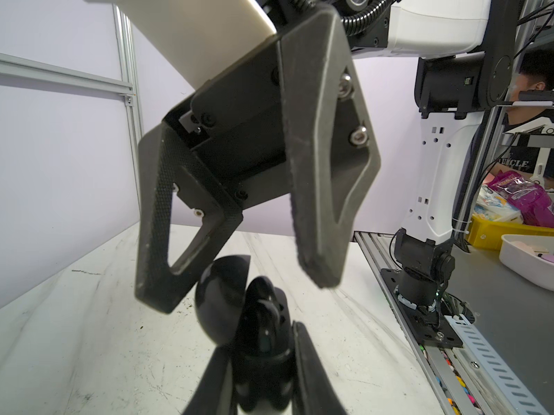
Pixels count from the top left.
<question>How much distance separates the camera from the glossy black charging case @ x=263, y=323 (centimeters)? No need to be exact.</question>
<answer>approximately 8 centimeters</answer>
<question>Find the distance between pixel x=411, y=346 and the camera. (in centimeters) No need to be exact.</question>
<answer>approximately 40 centimeters</answer>
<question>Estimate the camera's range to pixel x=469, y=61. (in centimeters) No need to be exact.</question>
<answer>approximately 30 centimeters</answer>
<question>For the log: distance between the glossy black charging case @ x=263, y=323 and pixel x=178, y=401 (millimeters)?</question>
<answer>approximately 309 millimeters</answer>
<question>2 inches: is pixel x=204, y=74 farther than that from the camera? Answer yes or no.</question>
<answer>yes</answer>
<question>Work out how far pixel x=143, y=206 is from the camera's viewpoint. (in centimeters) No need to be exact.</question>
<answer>approximately 9 centimeters</answer>
